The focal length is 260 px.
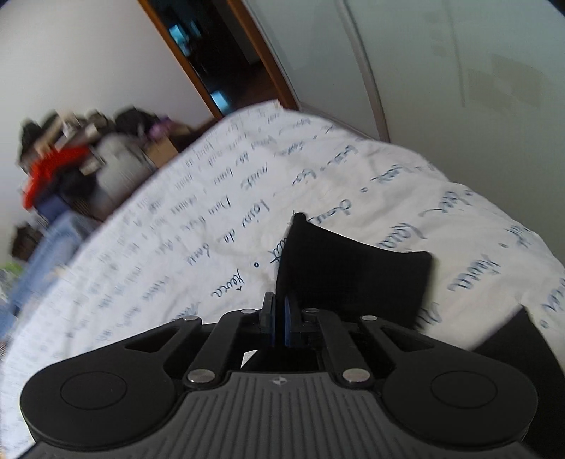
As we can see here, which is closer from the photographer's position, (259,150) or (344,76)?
(259,150)

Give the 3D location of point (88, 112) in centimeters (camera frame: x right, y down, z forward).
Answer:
(-167.6, -110.1, 166.4)

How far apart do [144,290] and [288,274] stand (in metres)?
0.256

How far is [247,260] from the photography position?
0.848ft

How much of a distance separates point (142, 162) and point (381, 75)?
5.801ft

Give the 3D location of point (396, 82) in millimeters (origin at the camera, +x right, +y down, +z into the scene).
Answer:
(275, -371, 510)

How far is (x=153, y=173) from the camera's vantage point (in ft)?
5.908

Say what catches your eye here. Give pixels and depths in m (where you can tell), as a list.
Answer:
- bed (177, 247): 0.328 m
- pants (353, 272)

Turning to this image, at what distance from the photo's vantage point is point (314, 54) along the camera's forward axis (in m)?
0.771

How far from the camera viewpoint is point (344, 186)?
0.845ft

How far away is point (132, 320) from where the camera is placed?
0.286m

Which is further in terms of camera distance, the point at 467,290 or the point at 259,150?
the point at 259,150

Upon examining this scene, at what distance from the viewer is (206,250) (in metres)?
0.296

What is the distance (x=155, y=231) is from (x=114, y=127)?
2.082 meters

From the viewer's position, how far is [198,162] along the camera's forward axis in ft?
1.513

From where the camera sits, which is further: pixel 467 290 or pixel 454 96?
pixel 454 96

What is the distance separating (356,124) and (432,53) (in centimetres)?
50.4

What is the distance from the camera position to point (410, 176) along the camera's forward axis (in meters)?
0.228
